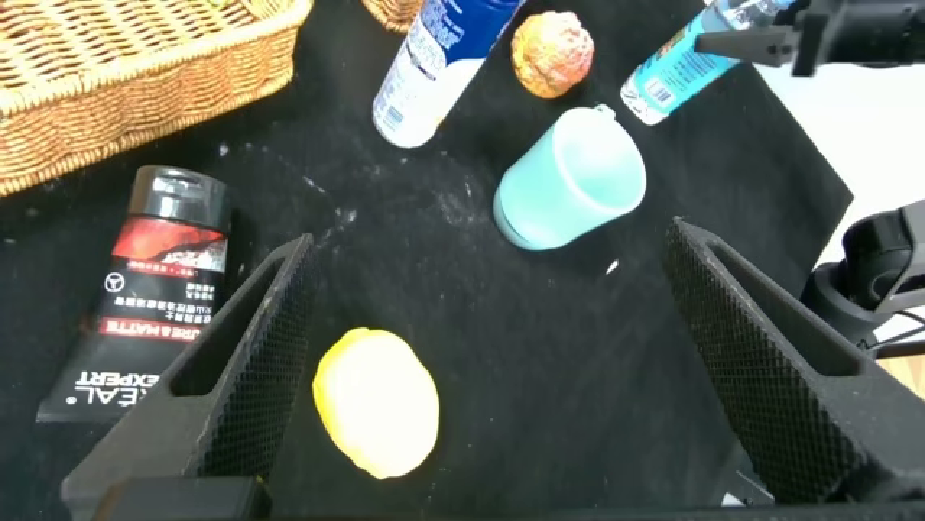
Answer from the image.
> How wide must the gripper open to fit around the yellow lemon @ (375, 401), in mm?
Just about 59 millimetres.
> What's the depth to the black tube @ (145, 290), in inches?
The depth is 9 inches.
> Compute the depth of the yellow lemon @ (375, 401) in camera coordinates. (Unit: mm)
Its depth is about 236 millimetres.
